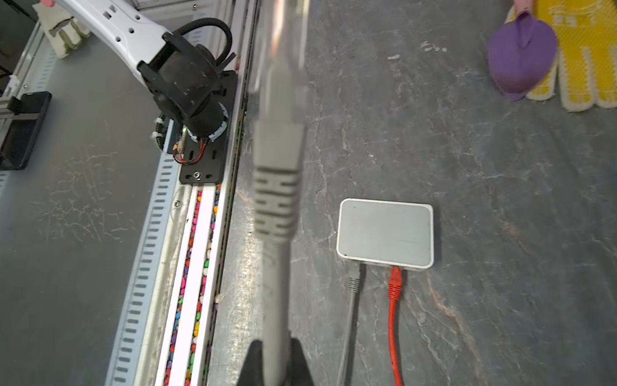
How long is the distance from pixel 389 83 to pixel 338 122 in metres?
0.09

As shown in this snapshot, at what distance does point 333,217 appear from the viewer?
39.6cm

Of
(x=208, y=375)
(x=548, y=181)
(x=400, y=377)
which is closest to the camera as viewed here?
(x=400, y=377)

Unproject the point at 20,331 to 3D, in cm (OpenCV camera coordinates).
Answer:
(-43.4, 19.6, 39.5)

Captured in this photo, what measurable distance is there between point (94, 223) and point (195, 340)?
0.25 metres

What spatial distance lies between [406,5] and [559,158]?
0.30m

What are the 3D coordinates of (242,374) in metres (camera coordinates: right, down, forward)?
(-0.018, 0.045, 0.078)

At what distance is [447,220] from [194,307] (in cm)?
33.4

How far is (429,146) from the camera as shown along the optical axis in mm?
411

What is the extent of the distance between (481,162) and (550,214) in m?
0.09

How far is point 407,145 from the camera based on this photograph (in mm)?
416

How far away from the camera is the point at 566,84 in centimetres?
40.7

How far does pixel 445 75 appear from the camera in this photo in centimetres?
44.5

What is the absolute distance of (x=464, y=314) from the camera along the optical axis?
340mm

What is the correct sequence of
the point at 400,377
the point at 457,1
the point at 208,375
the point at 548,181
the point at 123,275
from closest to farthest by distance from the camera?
the point at 400,377 < the point at 208,375 < the point at 548,181 < the point at 123,275 < the point at 457,1

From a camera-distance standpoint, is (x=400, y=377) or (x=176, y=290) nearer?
(x=400, y=377)

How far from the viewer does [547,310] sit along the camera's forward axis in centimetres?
33.4

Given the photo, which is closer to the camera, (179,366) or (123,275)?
(179,366)

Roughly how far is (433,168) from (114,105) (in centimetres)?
55.8

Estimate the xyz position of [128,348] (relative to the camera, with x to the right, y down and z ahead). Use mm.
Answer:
(-241, 194, 369)

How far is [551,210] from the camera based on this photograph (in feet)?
1.20

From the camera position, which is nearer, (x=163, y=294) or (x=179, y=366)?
(x=179, y=366)

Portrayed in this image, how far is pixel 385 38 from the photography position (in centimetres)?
48.3
